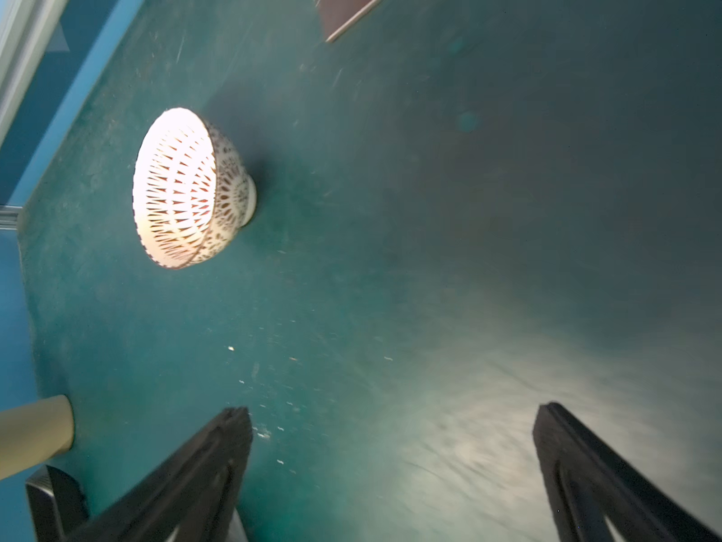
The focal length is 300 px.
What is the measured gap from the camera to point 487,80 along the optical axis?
0.17 meters

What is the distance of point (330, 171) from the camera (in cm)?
23.3

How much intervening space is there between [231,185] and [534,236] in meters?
0.21

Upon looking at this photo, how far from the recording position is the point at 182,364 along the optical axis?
335 millimetres

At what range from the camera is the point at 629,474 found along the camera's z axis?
65 mm

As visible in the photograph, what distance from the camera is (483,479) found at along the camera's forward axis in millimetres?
177

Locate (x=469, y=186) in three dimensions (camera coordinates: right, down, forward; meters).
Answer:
(0.066, -0.048, 0.178)

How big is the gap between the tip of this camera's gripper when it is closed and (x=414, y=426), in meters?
0.12

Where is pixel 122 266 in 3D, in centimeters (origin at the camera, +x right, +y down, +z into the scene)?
(-29.6, -0.7, 40.3)

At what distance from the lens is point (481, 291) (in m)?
0.18

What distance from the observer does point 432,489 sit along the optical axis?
193 millimetres

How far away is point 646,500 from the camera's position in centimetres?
5.9

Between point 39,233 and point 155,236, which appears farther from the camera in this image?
point 39,233

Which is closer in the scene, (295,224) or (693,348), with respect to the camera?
(693,348)

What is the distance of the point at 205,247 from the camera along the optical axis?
0.779ft

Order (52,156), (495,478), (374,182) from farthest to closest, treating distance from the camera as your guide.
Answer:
(52,156) > (374,182) > (495,478)

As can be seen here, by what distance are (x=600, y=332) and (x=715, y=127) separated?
0.10 metres

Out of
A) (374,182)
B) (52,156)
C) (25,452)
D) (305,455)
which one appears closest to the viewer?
(374,182)

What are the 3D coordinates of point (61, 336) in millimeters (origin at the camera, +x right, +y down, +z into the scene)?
(-458, 92, 505)

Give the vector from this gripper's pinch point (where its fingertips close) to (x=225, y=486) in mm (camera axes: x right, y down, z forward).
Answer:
(-45, 9, -6)

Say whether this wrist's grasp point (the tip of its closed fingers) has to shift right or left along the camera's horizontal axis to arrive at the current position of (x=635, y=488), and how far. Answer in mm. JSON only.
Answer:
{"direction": "right", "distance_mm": 50}

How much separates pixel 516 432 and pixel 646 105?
6.70 inches

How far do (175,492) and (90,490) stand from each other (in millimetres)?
547

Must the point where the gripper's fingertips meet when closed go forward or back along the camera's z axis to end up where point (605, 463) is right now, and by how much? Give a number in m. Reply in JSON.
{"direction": "back", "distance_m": 0.029}

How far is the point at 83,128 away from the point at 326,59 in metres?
0.45

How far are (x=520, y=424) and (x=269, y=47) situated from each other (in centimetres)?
33.0

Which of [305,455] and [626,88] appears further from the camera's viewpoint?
[305,455]
